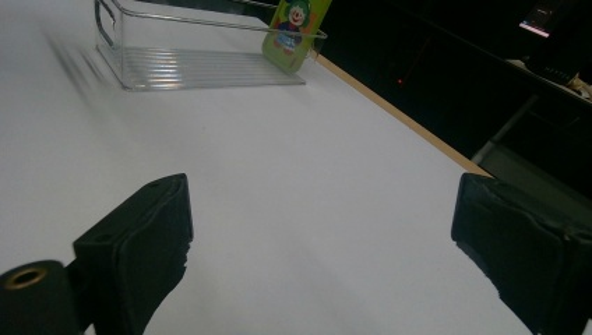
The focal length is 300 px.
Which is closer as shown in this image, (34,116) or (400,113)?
(34,116)

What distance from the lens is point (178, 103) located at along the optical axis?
0.981 ft

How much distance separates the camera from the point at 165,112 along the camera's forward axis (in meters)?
0.281

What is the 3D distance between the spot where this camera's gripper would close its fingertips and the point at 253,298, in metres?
0.102

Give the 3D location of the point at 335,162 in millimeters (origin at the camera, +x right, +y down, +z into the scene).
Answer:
(42, -5, 318)

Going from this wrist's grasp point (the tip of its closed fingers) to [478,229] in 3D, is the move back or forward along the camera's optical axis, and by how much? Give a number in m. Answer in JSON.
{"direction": "back", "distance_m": 0.034}

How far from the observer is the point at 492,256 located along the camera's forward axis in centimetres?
7.5

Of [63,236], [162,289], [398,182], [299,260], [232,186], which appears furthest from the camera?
[398,182]

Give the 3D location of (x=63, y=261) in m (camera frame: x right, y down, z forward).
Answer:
(-0.120, 0.049, 0.156)

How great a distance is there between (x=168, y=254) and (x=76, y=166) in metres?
0.170

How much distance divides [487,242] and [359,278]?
0.152m

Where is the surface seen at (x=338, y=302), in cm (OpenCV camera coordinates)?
(2.8, 8.7, 19.5)

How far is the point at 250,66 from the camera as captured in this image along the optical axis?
425mm

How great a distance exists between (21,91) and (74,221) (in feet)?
0.462

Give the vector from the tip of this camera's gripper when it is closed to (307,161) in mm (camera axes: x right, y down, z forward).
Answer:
(3, -12, 190)

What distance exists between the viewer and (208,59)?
39.5 cm

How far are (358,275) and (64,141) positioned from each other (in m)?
0.230

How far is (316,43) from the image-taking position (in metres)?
0.420

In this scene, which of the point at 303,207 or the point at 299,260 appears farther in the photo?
the point at 303,207

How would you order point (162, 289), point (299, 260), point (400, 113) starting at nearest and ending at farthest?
1. point (162, 289)
2. point (299, 260)
3. point (400, 113)

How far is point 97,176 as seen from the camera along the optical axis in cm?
20.3

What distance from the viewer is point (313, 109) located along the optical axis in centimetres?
39.5

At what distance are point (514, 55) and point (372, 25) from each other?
0.639m

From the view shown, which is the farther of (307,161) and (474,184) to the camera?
(307,161)

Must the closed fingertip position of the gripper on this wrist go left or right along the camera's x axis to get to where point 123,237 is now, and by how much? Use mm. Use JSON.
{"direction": "left", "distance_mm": 44}

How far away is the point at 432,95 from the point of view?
5.737 feet

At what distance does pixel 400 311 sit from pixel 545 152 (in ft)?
5.619
